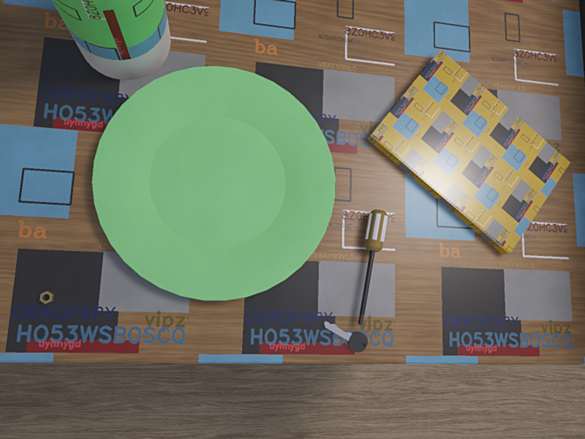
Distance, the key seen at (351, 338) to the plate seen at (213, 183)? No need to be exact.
Around 20 cm.

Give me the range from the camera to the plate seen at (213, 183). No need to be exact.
Around 44 cm.

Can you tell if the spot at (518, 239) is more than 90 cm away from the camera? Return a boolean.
False

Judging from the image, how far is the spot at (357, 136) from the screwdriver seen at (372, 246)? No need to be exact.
Around 12 cm.

